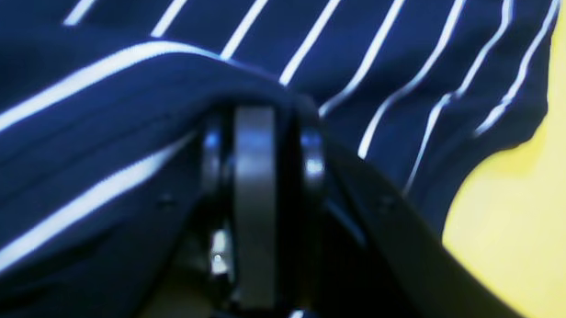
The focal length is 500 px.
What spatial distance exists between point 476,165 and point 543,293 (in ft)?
0.241

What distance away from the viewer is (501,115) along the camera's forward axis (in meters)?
0.261

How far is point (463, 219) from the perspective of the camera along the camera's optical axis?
0.243 meters

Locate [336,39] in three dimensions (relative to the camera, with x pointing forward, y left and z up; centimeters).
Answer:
(22.5, -2.4, 5.3)

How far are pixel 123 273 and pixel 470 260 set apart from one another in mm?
207

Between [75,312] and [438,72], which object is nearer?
[75,312]

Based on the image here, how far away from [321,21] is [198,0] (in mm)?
56

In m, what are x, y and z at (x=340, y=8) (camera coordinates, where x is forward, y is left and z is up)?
(0.230, -0.026, 0.069)

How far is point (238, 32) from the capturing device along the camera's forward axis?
0.681ft

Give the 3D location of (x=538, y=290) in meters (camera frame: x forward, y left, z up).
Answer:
(0.254, -0.127, -0.065)

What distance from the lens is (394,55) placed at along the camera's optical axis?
0.235 meters

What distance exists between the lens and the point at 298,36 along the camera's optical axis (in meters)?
0.219

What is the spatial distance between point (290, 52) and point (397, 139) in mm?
63

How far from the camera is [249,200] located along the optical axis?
0.094 meters

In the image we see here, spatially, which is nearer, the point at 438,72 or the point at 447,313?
the point at 447,313

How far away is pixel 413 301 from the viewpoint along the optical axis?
6.3 centimetres

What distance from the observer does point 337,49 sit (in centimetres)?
22.4

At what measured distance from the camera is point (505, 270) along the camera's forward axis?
0.248 metres

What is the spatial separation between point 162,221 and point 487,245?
20.6 centimetres

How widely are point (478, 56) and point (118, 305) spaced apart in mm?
243

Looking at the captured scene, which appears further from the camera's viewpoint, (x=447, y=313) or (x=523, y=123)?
(x=523, y=123)
